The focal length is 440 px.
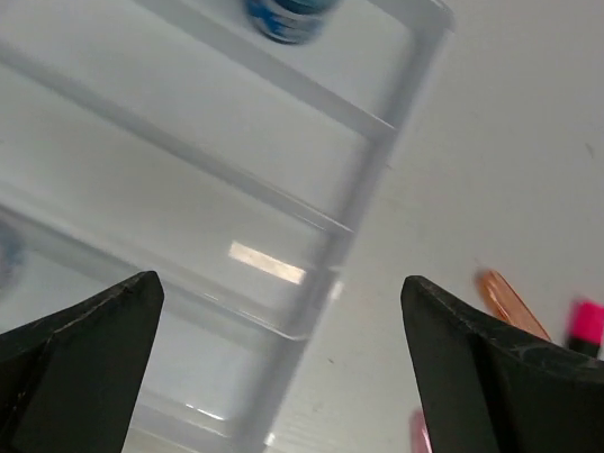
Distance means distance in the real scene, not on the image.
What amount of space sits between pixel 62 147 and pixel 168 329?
0.135 metres

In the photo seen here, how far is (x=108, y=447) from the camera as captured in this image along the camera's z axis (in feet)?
0.361

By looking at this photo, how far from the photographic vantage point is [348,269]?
1.081 ft

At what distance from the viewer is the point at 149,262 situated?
28.5 cm

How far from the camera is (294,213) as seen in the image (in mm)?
315

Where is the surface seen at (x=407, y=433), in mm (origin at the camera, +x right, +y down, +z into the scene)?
(80, 156, 330)

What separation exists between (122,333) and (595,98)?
1.527 ft

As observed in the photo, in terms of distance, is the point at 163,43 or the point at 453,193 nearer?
the point at 163,43

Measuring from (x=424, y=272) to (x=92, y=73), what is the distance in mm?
277

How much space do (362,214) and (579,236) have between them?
22.7 centimetres

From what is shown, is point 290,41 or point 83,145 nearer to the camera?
point 83,145

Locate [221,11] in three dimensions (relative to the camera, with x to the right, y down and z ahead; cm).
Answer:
(-5.8, -15.4, 31.6)

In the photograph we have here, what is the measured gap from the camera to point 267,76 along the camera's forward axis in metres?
0.319

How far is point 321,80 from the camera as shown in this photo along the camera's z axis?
33.3 centimetres

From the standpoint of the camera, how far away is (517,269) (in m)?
0.373

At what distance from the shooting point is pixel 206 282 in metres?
0.295
